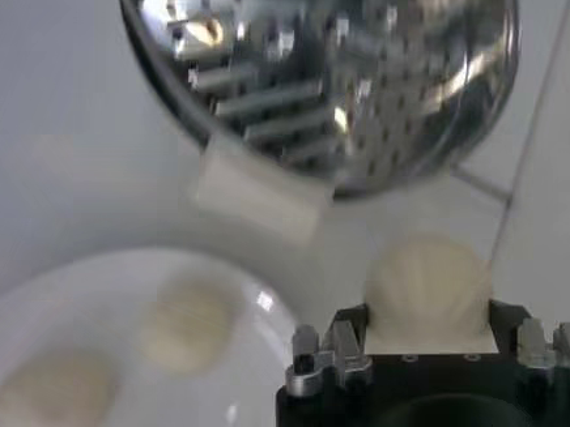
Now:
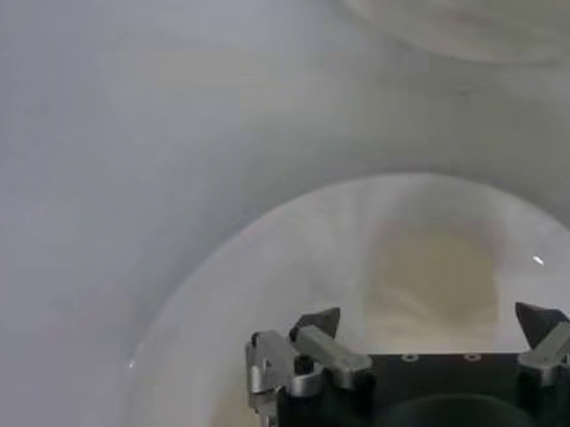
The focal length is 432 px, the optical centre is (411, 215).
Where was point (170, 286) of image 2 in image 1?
[6, 287]
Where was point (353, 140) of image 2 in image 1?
[166, 226]
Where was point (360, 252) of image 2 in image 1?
[146, 293]
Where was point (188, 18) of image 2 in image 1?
[82, 133]
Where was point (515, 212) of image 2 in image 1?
[254, 291]
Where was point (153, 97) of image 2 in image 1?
[41, 171]
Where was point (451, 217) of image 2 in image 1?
[212, 285]
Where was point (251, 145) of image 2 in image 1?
[97, 214]
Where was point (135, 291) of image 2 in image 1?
out of view
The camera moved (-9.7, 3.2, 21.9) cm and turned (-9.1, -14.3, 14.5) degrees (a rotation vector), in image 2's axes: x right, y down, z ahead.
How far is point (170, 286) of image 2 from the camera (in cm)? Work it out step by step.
In image 1: (6, 287)
Lens distortion: too large to triangulate
Depth ≈ 23.9 cm
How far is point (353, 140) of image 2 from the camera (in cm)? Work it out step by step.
In image 1: (166, 226)
Lens distortion: small
Corrected for the turn = (166, 226) rotated by (9.1, 14.3, -14.5) degrees = (294, 202)
Shift in y = 202 - 140 = 62 px
Pixels from centre = 202 - 215 = -13 px
Depth = (focal length × move down - pixels from centre × move ahead) / shift = (432 × 3.2 - (-13) × 21.9) / 62 = (1382.4 - (-284.7)) / 62 = 1667.1 / 62 = 26.9 cm
